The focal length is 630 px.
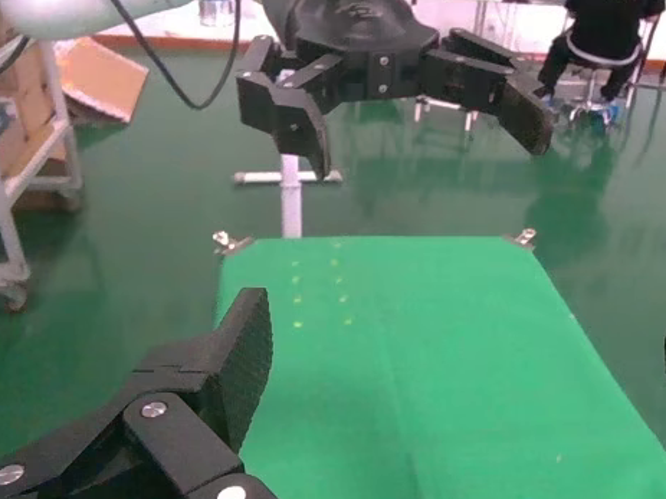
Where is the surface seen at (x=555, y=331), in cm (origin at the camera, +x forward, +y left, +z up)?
(99.1, -36.8, -13.6)

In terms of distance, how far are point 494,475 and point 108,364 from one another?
149.6 centimetres

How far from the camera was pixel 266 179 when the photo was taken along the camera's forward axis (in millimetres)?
3066

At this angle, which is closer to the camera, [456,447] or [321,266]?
[456,447]

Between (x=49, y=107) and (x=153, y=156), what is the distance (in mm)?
766

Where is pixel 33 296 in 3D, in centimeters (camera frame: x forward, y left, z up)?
(232.3, 100.7, -16.7)

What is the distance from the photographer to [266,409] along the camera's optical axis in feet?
2.97

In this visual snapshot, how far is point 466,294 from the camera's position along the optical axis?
3.629 feet

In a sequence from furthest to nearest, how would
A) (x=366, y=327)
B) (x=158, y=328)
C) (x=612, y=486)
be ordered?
(x=158, y=328), (x=366, y=327), (x=612, y=486)

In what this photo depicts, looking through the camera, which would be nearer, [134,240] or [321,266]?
[321,266]

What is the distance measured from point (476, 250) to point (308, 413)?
516 millimetres

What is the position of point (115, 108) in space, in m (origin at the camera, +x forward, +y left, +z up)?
(3.842, 1.212, 0.799)

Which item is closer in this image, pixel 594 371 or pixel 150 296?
pixel 594 371

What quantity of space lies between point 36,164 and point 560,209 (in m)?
2.18

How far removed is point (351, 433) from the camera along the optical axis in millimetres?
847

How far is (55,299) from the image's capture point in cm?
230.3

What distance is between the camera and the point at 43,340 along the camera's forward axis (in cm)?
211.4

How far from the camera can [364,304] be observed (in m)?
1.11

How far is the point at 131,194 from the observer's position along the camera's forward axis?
300.9 centimetres

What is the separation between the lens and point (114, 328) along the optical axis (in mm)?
2140

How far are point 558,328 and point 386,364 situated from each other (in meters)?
0.30

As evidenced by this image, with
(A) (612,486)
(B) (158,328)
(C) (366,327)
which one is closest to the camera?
(A) (612,486)

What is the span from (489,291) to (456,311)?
0.09 meters
